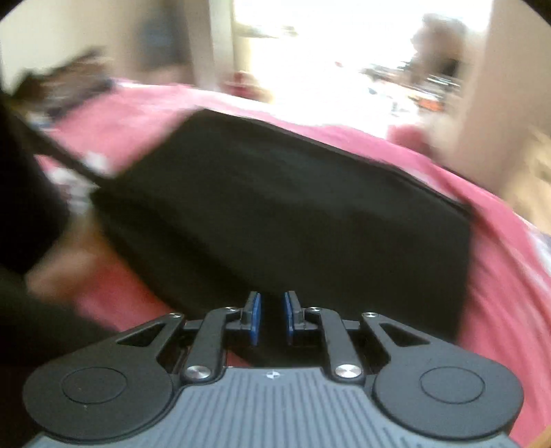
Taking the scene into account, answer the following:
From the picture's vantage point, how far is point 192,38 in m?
1.19

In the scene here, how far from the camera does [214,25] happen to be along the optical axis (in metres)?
1.20

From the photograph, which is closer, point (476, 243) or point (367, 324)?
point (367, 324)

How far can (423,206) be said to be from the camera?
27.5cm

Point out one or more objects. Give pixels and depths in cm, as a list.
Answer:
- black garment [293, 214]: 27.1 cm

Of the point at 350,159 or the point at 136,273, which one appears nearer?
the point at 136,273

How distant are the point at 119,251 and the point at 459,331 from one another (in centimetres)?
37.0

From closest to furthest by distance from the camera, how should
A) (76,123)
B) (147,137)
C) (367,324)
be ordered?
(367,324) < (147,137) < (76,123)

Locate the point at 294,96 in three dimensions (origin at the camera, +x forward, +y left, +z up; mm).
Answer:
(1771, -158, 1080)

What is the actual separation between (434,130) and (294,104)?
3.189ft

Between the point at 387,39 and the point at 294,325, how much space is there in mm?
2180

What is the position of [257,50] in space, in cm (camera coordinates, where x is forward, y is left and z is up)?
(167.8, 13.4, 150.3)

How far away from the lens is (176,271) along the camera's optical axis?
244 mm

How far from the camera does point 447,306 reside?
7.86 inches

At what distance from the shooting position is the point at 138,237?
0.27 m

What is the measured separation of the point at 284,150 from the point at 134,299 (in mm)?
271

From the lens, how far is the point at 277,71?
6.426 ft

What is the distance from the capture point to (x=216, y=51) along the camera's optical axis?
1.35m
